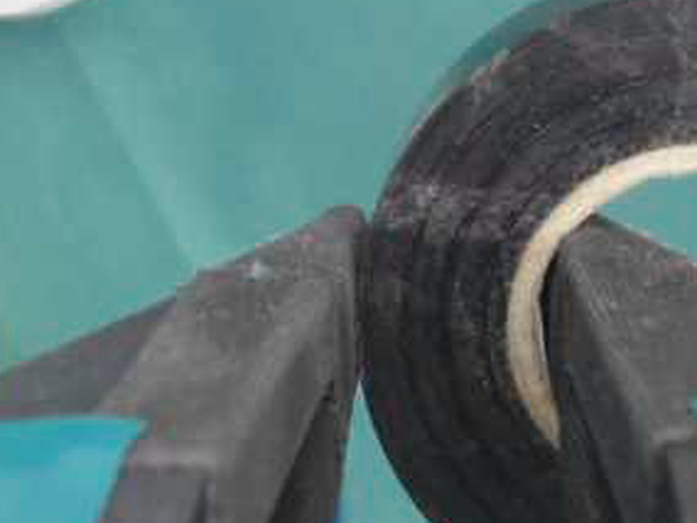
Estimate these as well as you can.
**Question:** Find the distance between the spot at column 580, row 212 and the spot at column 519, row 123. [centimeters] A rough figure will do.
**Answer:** The distance separating the spot at column 580, row 212 and the spot at column 519, row 123 is roughly 1 centimeter.

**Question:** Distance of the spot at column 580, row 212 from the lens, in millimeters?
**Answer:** In camera coordinates, the spot at column 580, row 212 has a depth of 141 millimeters.

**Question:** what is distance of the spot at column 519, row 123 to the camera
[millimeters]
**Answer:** Seen from the camera, the spot at column 519, row 123 lies at a depth of 139 millimeters.

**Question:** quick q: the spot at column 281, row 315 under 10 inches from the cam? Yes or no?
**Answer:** Yes

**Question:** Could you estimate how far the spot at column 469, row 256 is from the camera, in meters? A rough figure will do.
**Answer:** In camera coordinates, the spot at column 469, row 256 has a depth of 0.14 meters.

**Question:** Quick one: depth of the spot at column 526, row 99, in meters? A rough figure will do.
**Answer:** The spot at column 526, row 99 sits 0.14 meters from the camera.

